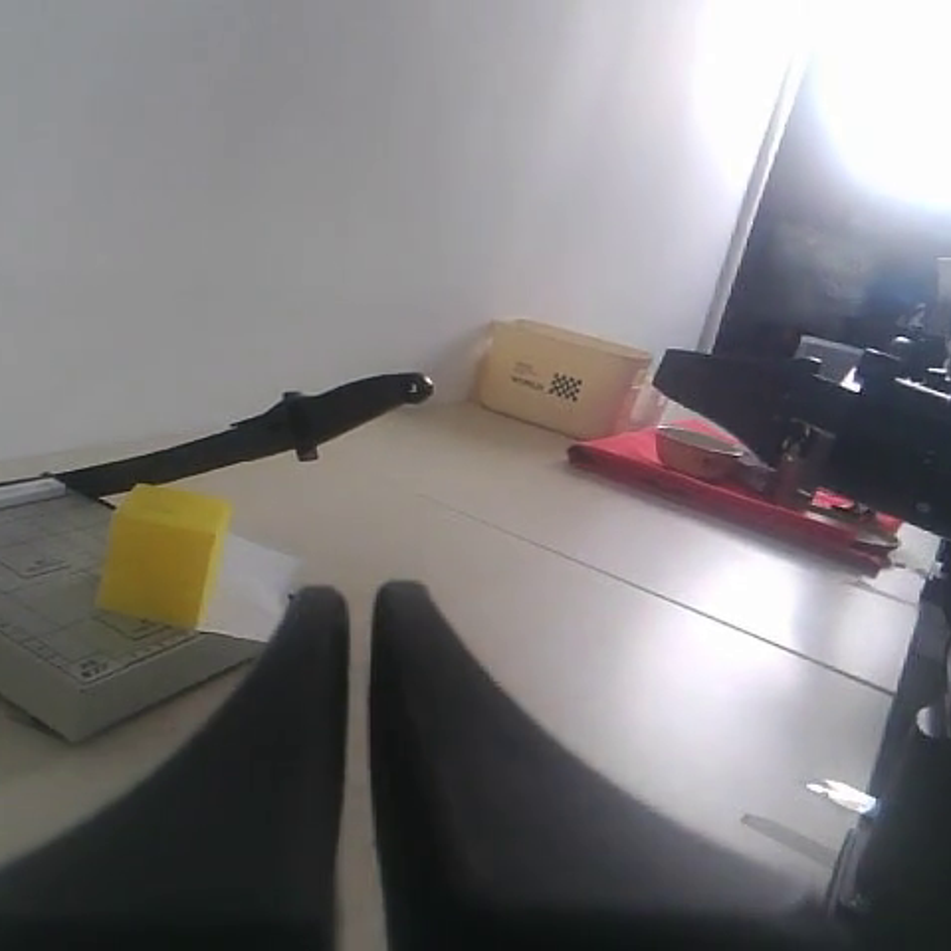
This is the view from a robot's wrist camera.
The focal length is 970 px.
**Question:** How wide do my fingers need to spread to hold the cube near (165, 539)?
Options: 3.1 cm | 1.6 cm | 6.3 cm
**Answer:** 6.3 cm

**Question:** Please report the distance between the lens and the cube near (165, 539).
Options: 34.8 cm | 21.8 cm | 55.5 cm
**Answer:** 55.5 cm

